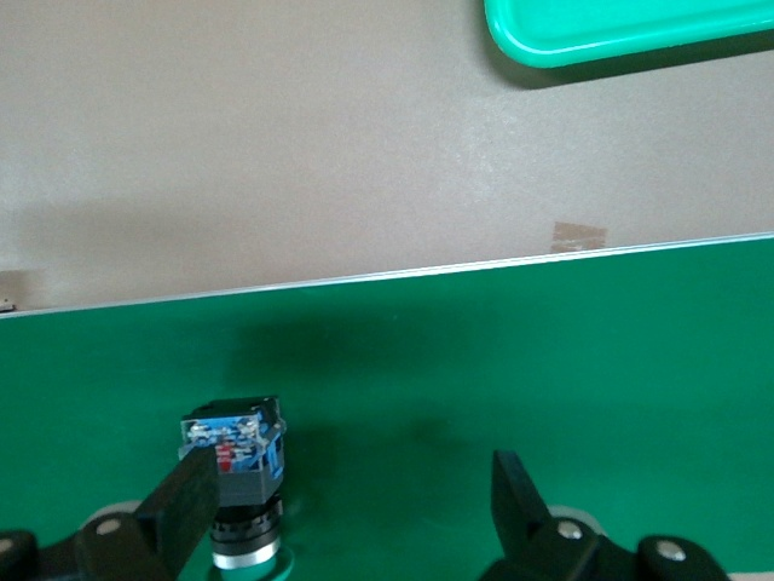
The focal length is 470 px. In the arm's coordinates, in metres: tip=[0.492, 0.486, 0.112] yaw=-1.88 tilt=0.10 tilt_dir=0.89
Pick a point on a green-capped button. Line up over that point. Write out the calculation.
Green-capped button: at (237, 466)
Where the gripper would land: (374, 417)
Offset right in the image ≈ -0.042 m
Offset up in the image ≈ 0.000 m
Image right, in the arm's axes = (cos(yaw), sin(yaw)) = (cos(-1.88), sin(-1.88)) = (-0.304, -0.953)
Image up, in the arm's axes = (-sin(yaw), cos(yaw)) = (0.953, -0.304)
Move = offset right * image right + offset up * image up = -0.042 * (-0.304, -0.953) + 0.000 * (0.953, -0.304) = (0.013, 0.040) m
New position = tip + move = (0.492, 0.486) + (0.013, 0.040) = (0.505, 0.526) m
Distance to move = sqrt(0.013^2 + 0.040^2) = 0.042 m
Lined up before moving (within 0.02 m)? 0.042 >= 0.02, so no
